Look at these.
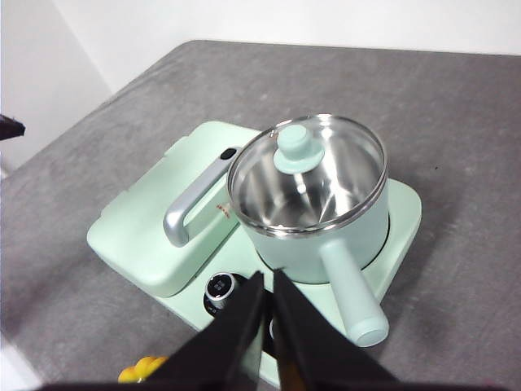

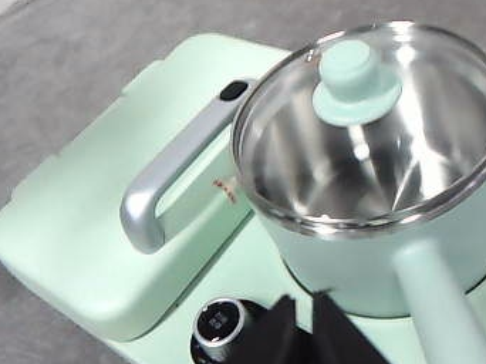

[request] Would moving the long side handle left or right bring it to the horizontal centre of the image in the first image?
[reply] Right.
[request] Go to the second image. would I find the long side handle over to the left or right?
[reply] Left.
